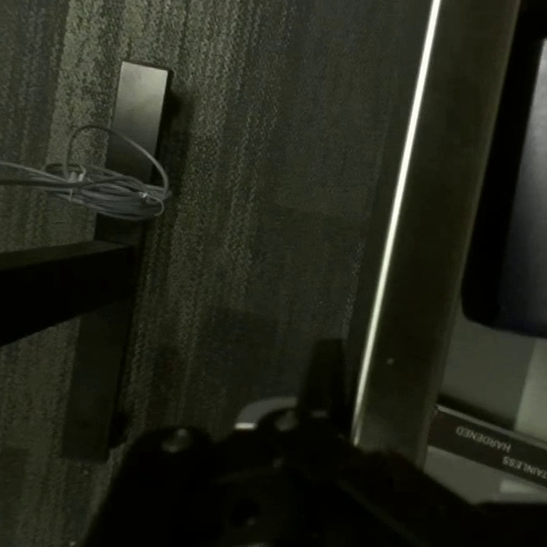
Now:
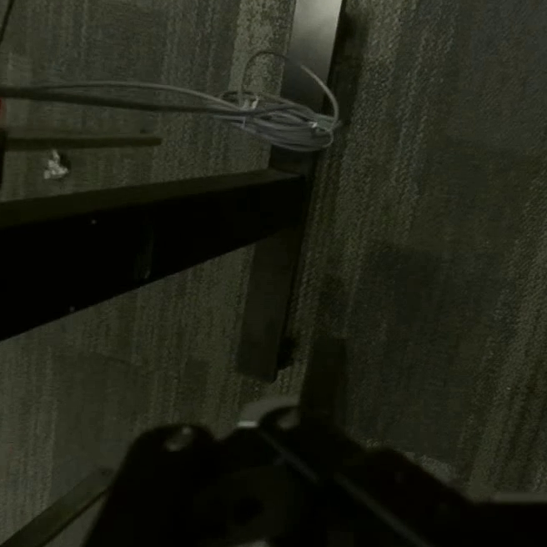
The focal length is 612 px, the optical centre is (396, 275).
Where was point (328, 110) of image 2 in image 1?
[158, 181]
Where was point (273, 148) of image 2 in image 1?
[100, 219]
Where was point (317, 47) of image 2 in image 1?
[142, 123]
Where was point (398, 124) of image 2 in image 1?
[229, 194]
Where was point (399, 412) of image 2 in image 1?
hidden
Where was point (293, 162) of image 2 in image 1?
[122, 232]
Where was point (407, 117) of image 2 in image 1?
[237, 187]
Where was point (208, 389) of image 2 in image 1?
[27, 481]
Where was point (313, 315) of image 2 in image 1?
[148, 388]
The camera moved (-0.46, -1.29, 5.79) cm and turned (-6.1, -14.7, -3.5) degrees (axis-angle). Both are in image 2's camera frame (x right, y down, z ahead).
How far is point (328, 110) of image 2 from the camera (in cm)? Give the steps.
In image 1: (158, 181)
Lens distortion: small
Without the rotation = (158, 181) rotated by (6.1, 14.7, 3.5) degrees = (330, 111)
Disparity in x = 330 - 328 = 2 px, too small to triangulate
Depth by eye: about 92.5 cm
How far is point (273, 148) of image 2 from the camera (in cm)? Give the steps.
In image 1: (100, 219)
Lens distortion: small
Without the rotation = (100, 219) rotated by (6.1, 14.7, 3.5) degrees = (278, 147)
Disparity in x = 278 - 273 = 5 px, too small to triangulate
Depth by eye: about 92.1 cm
